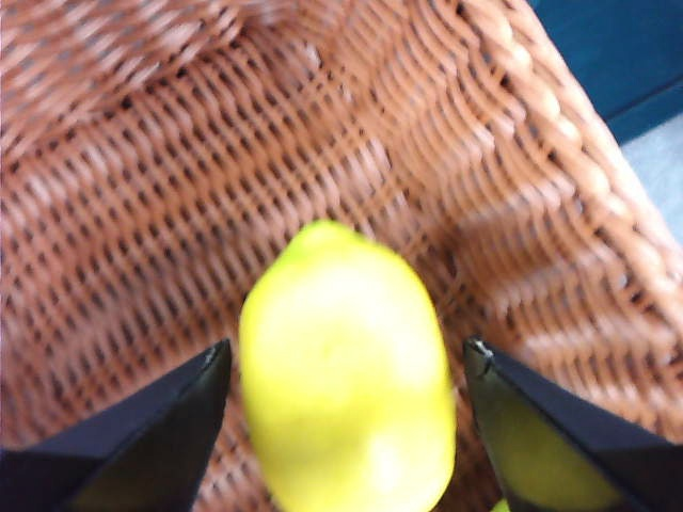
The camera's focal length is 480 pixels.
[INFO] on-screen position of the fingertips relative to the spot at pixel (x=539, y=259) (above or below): below
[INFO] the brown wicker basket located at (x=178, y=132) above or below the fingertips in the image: above
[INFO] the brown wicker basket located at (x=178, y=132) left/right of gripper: left
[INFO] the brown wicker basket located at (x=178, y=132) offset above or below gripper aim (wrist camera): 5 cm up
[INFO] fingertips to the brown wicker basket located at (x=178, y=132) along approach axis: 6 cm
